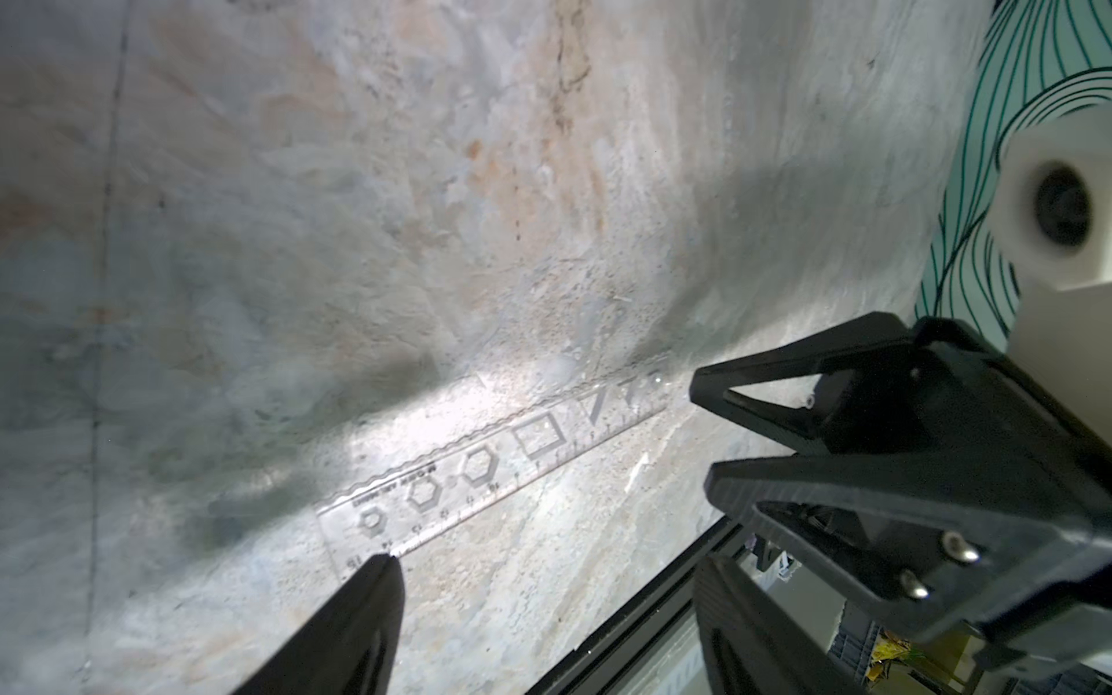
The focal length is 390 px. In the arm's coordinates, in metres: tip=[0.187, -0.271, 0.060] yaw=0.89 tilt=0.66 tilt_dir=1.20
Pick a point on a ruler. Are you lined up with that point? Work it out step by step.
Ruler: at (403, 508)
Where the gripper would land if it went straight down: (455, 469)
Offset right in the image ≈ -0.019 m
Offset up in the image ≈ -0.007 m
Image right, in the arm's axes = (cos(yaw), sin(yaw)) = (cos(0.89), sin(0.89)) = (0.629, 0.777)
Image up, in the arm's axes = (-sin(yaw), cos(yaw)) = (-0.777, 0.629)
Move = offset right × image right + offset up × image up = -0.019 × (0.629, 0.777) + (-0.007) × (-0.777, 0.629) = (-0.007, -0.019) m
New position = tip + move = (0.187, -0.271) + (-0.007, -0.019) = (0.180, -0.290) m
Distance to move = √((-0.007)² + (-0.019)²) = 0.02025 m
Lined up (within 0.02 m)? 0.02025 ≥ 0.02, so no
